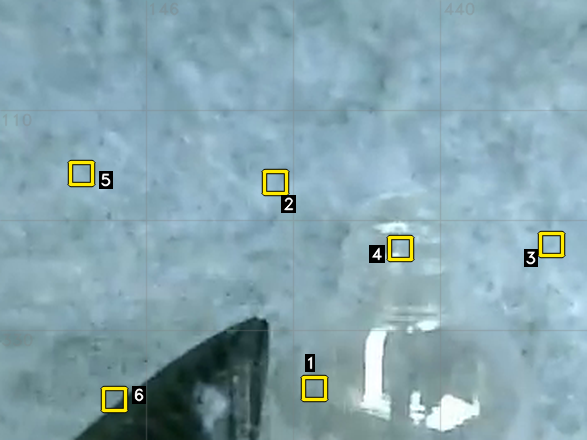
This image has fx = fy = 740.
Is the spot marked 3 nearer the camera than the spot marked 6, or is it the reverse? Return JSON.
{"value": "spot marked 3"}

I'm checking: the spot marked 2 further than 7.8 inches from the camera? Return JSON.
{"value": false}

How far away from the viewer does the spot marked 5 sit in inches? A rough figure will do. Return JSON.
{"value_in": 5}

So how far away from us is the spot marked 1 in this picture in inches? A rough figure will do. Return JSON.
{"value_in": 5}

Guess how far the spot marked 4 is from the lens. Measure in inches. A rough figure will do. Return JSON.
{"value_in": 5}

